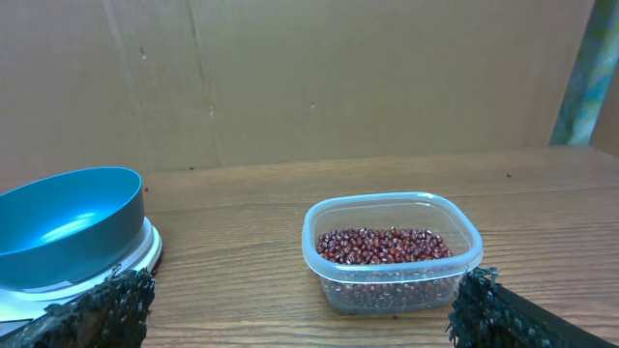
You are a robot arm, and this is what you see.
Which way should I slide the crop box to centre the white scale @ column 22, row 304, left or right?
left
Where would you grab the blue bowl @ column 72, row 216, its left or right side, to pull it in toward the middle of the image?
right
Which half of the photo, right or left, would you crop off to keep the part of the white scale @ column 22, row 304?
right
